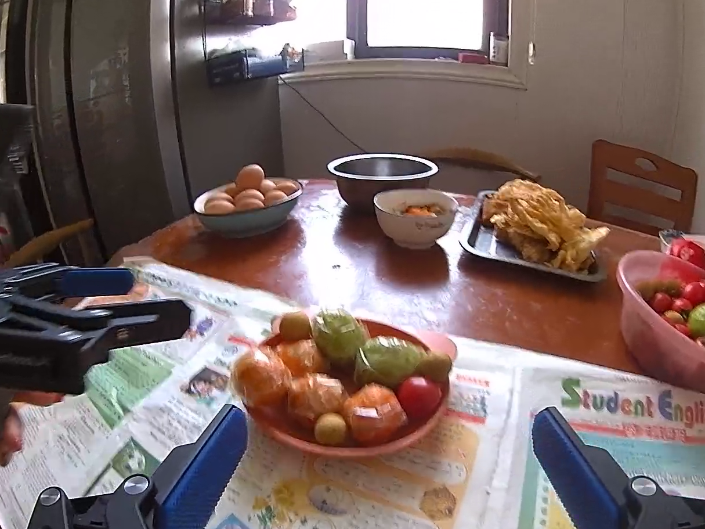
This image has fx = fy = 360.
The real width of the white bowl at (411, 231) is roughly 0.100 m.
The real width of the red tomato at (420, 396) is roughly 0.029 m.
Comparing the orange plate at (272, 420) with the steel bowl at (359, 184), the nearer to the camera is the orange plate.
